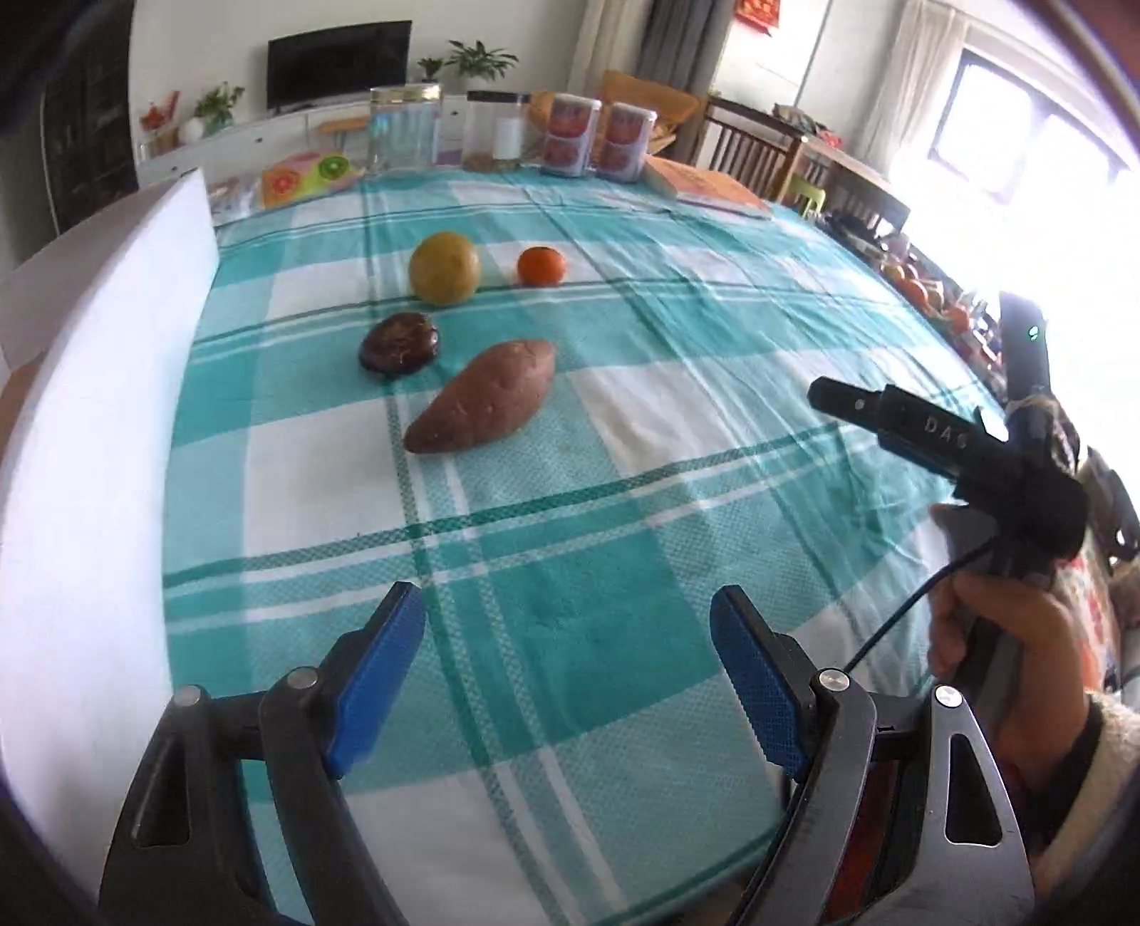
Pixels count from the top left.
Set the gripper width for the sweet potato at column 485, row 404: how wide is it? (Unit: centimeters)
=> ~3.6 centimeters.
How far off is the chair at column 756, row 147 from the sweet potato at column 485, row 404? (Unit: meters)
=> ~2.403 meters.
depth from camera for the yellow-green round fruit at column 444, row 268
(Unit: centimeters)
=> ~24.1 centimeters.
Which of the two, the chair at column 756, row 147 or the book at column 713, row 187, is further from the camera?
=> The chair.
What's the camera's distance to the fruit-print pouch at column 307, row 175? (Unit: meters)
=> ~0.347 meters.
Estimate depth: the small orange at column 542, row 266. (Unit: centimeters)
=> ~28.9 centimeters.
